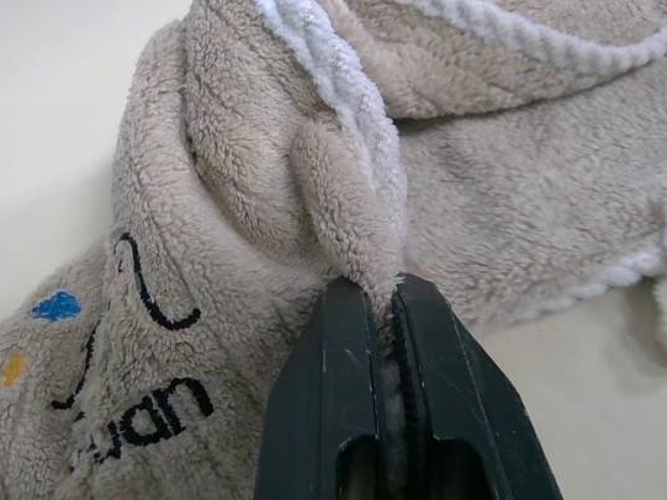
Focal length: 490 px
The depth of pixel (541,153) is 0.119m.
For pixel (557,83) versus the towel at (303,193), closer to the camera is the towel at (303,193).
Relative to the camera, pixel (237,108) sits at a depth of 0.103m.
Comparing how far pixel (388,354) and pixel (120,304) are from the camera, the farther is pixel (120,304).
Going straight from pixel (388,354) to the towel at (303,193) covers 0.037m.
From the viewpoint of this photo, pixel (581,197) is 0.112m away.
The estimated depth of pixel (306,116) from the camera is 0.103m.
